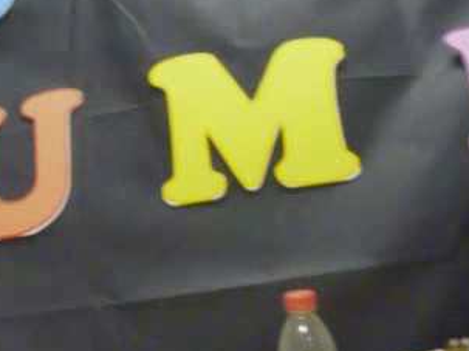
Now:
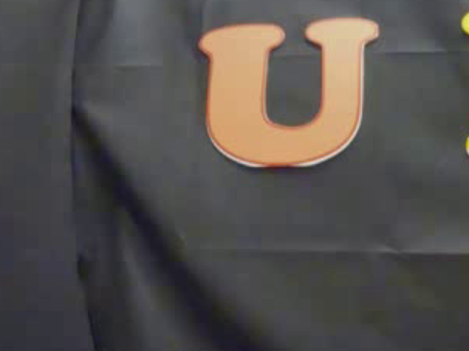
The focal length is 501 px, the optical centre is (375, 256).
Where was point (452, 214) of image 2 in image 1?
[153, 259]
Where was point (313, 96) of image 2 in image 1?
[29, 168]
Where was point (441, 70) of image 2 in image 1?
[139, 124]
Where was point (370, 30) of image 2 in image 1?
[75, 97]
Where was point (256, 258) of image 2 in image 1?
[3, 322]
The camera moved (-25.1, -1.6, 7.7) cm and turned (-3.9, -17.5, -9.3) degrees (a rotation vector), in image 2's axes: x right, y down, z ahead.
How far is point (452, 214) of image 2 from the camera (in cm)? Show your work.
Same point in image 1: (153, 259)
Lens distortion: too large to triangulate
Depth by eye ≈ 83.4 cm
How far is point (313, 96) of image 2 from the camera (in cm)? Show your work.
Same point in image 1: (29, 168)
Lens distortion: too large to triangulate
Depth by eye ≈ 82.6 cm
